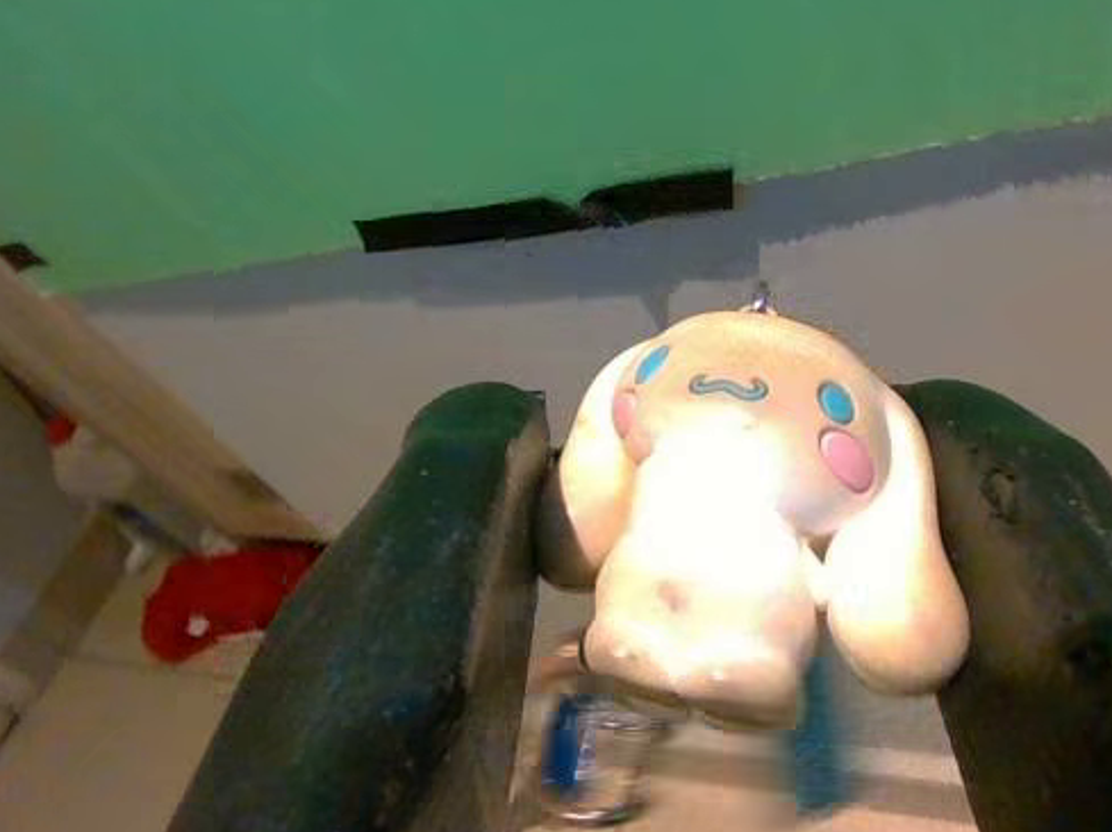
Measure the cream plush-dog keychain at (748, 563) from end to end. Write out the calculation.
Physical size ≈ 3.8 cm
Edges: (687, 319), (788, 723)
Size in the image = sqrt((788 - 687)^2 + (723 - 319)^2) = 416 px
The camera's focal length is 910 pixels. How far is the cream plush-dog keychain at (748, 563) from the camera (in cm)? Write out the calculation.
Depth = focal length * physical size / size in the image = 910 * 3.8 / 416 = 8.3 cm
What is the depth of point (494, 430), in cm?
8.3
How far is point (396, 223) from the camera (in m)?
0.371
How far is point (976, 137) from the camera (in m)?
0.274
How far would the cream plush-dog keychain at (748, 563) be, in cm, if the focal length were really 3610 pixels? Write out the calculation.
Depth = focal length * physical size / size in the image = 3610 * 3.8 / 416 = 33.0 cm
